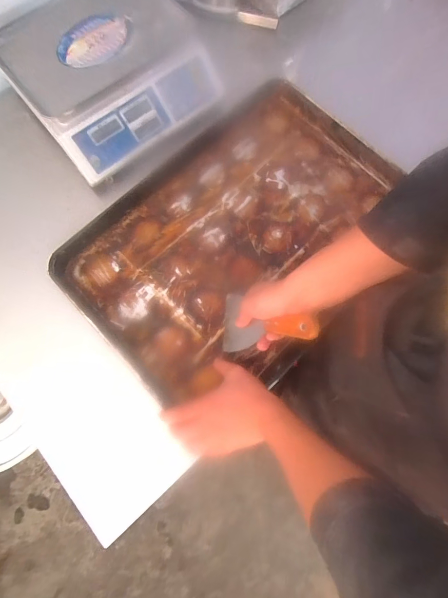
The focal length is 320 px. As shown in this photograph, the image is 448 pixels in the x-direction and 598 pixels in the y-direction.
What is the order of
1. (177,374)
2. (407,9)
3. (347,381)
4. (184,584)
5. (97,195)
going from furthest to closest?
1. (184,584)
2. (407,9)
3. (97,195)
4. (177,374)
5. (347,381)

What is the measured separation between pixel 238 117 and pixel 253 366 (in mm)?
500

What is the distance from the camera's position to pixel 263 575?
1.315m

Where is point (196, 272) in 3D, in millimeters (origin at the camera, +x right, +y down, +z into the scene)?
(-52, -53, 596)

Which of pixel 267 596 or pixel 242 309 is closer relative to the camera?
pixel 242 309

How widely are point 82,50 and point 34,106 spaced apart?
0.151 metres

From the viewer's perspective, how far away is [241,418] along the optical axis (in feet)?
1.560

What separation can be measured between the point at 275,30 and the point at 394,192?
2.190 feet

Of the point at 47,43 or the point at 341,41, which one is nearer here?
the point at 47,43

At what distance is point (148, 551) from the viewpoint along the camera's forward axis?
129.0 centimetres

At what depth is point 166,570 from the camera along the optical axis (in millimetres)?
1287

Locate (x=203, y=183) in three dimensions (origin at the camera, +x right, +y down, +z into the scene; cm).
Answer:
(-4.2, -23.7, 63.5)

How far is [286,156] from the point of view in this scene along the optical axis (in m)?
0.653

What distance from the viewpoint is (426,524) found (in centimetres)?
25.2

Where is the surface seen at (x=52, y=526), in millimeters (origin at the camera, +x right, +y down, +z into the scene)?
(-641, 830, 1264)

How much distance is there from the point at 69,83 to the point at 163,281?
391 mm

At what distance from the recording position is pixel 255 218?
62.1 cm

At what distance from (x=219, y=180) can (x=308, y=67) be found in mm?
475

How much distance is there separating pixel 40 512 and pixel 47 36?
1.510 meters

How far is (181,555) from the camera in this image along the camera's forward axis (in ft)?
4.256

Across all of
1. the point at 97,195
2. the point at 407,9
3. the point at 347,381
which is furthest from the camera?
the point at 407,9

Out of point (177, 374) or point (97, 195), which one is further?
point (97, 195)

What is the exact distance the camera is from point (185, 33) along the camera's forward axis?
22.71 inches
